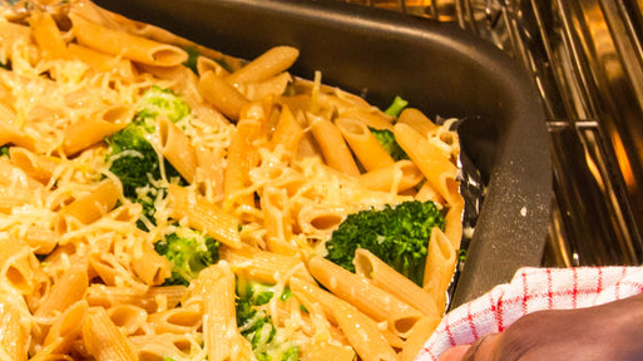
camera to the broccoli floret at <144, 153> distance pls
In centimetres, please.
about 65.8 centimetres

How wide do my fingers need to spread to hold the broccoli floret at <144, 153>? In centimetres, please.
about 3.4 centimetres

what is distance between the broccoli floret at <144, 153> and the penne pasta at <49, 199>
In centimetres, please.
about 4.7 centimetres

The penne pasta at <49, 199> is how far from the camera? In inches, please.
about 25.4 inches

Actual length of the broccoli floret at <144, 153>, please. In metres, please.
about 0.060 metres

